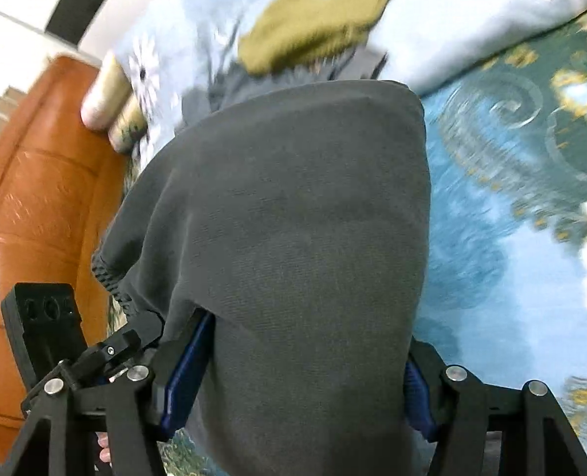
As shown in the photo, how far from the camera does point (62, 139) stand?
87.0 centimetres

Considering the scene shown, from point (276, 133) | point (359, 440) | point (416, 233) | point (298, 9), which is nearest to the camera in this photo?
point (359, 440)

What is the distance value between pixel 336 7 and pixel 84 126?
106.8 centimetres

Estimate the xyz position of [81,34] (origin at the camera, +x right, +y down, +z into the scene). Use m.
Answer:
(-1.179, -1.128, 1.075)

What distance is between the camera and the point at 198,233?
4.66 inches

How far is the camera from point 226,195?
0.117 meters

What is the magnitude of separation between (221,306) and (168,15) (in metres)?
1.003

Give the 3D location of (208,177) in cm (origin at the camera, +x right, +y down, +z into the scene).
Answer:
(-3.7, -2.6, 12.6)

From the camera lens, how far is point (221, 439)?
0.094 metres

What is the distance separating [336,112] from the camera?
11.6cm

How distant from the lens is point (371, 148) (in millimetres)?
108

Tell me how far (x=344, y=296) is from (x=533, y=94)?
360 millimetres

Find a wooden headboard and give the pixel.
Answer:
[25, 242]

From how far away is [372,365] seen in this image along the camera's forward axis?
8.5 centimetres

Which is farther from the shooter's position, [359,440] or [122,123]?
[122,123]

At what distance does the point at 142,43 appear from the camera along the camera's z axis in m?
0.715

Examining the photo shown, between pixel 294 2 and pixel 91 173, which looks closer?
pixel 294 2

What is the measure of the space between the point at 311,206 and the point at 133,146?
124.8cm
